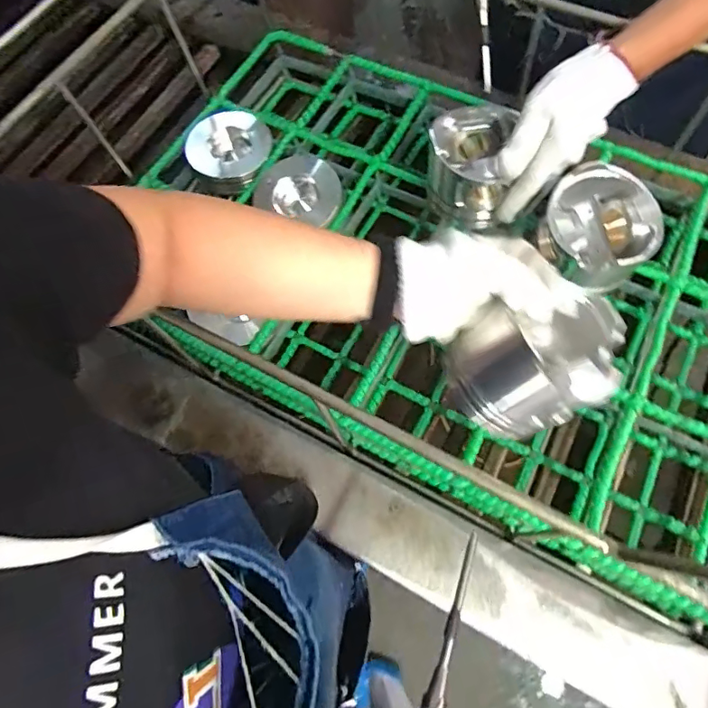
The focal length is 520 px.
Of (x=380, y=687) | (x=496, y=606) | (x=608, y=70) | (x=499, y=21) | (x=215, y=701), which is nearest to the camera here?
(x=215, y=701)

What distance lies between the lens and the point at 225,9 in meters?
0.880

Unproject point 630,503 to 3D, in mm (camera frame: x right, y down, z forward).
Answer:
(307, 162, 565)

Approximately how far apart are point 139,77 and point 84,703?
95.4cm

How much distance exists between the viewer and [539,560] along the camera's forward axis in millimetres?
558

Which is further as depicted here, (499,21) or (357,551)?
(499,21)

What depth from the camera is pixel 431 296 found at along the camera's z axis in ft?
1.226

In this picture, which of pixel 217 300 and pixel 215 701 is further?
pixel 217 300

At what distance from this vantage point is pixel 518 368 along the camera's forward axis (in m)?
0.402

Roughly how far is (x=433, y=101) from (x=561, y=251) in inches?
13.22

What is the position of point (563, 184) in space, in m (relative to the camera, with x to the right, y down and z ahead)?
(0.219, -0.179, 0.507)

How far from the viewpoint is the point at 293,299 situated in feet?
1.260

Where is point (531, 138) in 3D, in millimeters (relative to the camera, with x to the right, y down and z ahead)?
(178, -217, 483)

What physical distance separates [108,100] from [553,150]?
76.5 cm

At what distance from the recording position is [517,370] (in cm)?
40.4

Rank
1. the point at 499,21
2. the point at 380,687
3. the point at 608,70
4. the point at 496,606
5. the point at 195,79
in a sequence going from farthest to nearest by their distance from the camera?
the point at 195,79
the point at 499,21
the point at 496,606
the point at 608,70
the point at 380,687

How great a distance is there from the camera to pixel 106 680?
0.677 feet

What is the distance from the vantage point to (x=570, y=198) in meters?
0.544

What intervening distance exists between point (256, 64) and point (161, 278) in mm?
576

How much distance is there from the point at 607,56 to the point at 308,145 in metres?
0.412

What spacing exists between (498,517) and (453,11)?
3.932 feet

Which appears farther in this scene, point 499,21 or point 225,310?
point 499,21

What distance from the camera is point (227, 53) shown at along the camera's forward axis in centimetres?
93.0
